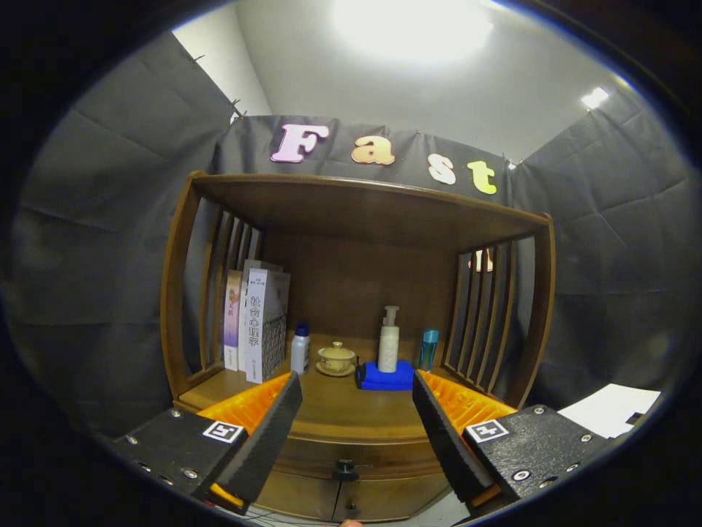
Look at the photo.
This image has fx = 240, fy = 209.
<question>the depth at the teal bottle near column 428, row 349? Use centimetres. Round it. Use a full sentence.</question>
<answer>The distance between the lens and the teal bottle near column 428, row 349 is 48cm.</answer>
<question>Tell me the distance from the viewpoint to the white pump bottle near column 387, row 341. Use centimetres. Round it. Use a full sentence.</question>
<answer>Looking through the camera, the white pump bottle near column 387, row 341 is about 50cm away.</answer>
<question>Which is closer: the countertop stand upright books near column 257, row 325, the blue cap near column 303, row 329? Use a full sentence.</question>
<answer>Comparing how far the countertop stand upright books near column 257, row 325 and the blue cap near column 303, row 329 are from the camera, the nearer is the countertop stand upright books.</answer>
<question>Roughly how far is the wooden cabinet near column 357, row 307 from the countertop stand upright books near column 257, row 325 in the actual scene? Use centimetres. Round it. Use a full sentence.</question>
<answer>The countertop stand upright books near column 257, row 325 lie at a distance from the wooden cabinet near column 357, row 307 of about 28cm.</answer>
<question>depth from camera for the saucer near column 336, row 371
Use centimetres. Round it. Use a full sentence.</question>
<answer>The photo places the saucer near column 336, row 371 at a depth of 46cm.</answer>
<question>What's the depth of the wooden cabinet near column 357, row 307 in this frame? Use centimetres. Round it. Use a full sentence.</question>
<answer>The wooden cabinet near column 357, row 307 has a depth from the camera of 59cm.</answer>
